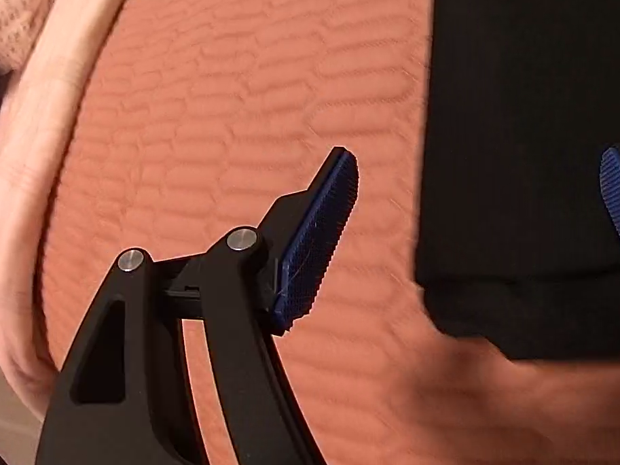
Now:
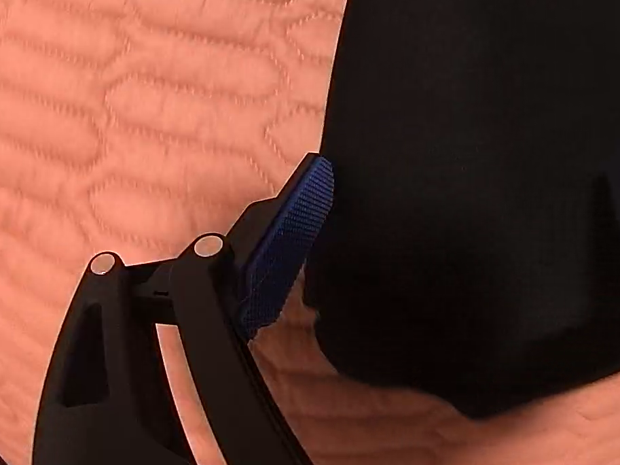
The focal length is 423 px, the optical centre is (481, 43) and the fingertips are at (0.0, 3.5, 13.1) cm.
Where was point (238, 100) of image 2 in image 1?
[382, 166]
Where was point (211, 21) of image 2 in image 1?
[360, 122]
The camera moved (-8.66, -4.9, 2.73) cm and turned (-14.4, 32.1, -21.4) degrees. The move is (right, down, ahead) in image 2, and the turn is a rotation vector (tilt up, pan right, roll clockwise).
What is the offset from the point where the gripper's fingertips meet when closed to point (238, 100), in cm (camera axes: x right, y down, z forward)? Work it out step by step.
In image 1: (382, 166)
Lens distortion: too large to triangulate
Estimated depth ≈ 13.0 cm
Right of the camera ≈ -8.5 cm
Down from the camera ≈ 2.0 cm
From the fingertips = (right, down, depth) - fingertips = (-8.5, 2.0, 13.0) - (0.0, 3.5, 13.1) = (-8.5, -1.5, -0.1) cm
If I closed now, would that point be between the fingertips? no
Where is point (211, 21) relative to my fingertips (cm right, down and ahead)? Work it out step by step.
In image 1: (360, 122)
Lens distortion: too large to triangulate
Estimated depth ≈ 13.4 cm
Right of the camera ≈ -10.1 cm
Down from the camera ≈ -0.8 cm
From the fingertips = (right, down, depth) - fingertips = (-10.1, -0.8, 13.4) - (0.0, 3.5, 13.1) = (-10.1, -4.3, 0.3) cm
If I closed now, would that point be between the fingertips? no
